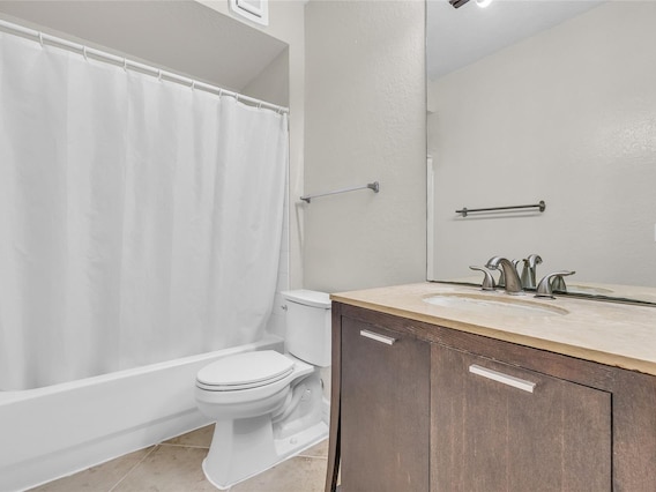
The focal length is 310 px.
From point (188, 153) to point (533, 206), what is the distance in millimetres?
1618

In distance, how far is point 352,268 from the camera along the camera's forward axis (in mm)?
1693

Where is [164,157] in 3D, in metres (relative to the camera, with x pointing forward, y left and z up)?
(1.63, 0.85, 0.46)

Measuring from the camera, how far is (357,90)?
167cm

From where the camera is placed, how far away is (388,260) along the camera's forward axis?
1.52 m

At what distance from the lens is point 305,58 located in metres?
2.06

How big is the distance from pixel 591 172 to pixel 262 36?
1852mm

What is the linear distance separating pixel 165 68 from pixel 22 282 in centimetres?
173

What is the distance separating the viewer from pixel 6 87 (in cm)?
128

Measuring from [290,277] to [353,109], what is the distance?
42.4 inches

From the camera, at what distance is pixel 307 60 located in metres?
2.04

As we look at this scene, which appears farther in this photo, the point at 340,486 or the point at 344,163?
the point at 344,163

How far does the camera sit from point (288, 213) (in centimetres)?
205

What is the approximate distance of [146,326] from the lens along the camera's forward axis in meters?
1.60

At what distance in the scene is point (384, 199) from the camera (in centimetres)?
154

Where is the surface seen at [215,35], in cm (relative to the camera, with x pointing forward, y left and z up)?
(190, 68, 128)

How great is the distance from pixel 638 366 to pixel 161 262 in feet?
5.79

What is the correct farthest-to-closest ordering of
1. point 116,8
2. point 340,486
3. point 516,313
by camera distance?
point 116,8 → point 340,486 → point 516,313

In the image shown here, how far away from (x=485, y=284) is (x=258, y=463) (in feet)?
3.97

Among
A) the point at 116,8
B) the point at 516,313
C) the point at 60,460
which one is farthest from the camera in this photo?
the point at 116,8

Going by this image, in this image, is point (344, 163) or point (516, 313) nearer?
point (516, 313)

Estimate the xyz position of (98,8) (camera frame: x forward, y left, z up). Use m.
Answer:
(1.69, 1.23, 1.27)
